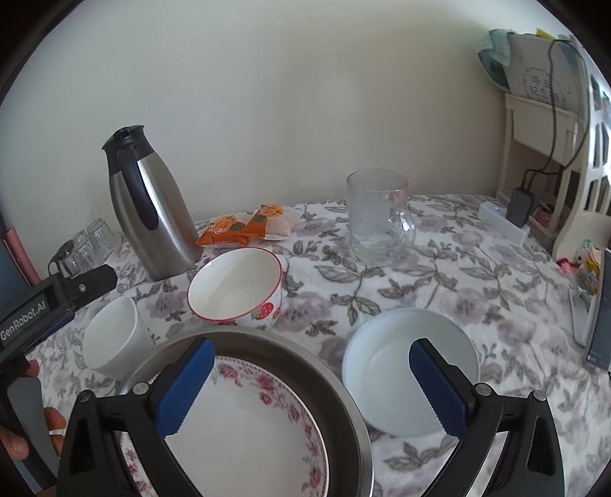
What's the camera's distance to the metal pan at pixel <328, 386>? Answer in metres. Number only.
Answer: 0.151
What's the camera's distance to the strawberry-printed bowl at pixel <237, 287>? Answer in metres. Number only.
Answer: 0.314
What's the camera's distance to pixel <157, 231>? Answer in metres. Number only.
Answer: 0.315
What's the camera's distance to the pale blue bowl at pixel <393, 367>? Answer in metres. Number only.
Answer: 0.187
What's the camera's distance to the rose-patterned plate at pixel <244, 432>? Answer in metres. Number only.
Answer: 0.154
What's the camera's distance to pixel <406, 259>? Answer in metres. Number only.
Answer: 0.315
